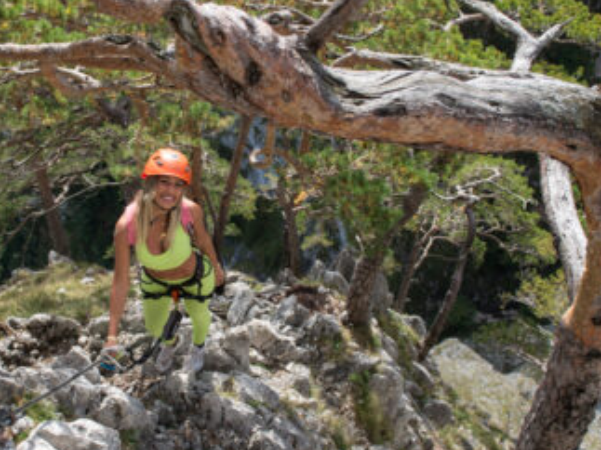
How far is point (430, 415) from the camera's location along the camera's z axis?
33.1 ft

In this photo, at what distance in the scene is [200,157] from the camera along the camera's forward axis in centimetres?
988

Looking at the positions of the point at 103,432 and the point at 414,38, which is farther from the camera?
the point at 414,38

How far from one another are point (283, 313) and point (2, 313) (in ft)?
11.8

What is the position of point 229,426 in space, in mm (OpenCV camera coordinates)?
(-570, 1592, 4880)

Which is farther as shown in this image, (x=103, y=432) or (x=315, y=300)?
(x=315, y=300)

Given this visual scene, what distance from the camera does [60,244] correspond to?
45.2 feet

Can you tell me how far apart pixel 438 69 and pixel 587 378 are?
1.88 metres

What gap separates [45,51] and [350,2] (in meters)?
2.11

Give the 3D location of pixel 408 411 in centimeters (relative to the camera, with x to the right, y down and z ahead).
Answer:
(134, 239, 826)

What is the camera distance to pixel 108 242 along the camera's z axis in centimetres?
2472

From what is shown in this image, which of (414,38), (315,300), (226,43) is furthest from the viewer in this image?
(315,300)

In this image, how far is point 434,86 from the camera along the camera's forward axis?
8.94 feet

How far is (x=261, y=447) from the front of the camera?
476 cm

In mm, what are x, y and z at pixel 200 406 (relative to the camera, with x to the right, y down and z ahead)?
(-819, 1460, 4943)

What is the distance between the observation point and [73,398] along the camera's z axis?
13.9 ft

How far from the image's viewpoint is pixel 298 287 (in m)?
9.88

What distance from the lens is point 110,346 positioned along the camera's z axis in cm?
360

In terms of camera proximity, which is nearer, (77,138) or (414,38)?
(414,38)

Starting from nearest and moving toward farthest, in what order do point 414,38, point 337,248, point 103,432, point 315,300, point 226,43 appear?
point 226,43, point 103,432, point 414,38, point 315,300, point 337,248

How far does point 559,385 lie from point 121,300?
260cm

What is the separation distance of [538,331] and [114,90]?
1952cm

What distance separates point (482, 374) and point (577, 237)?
1505cm
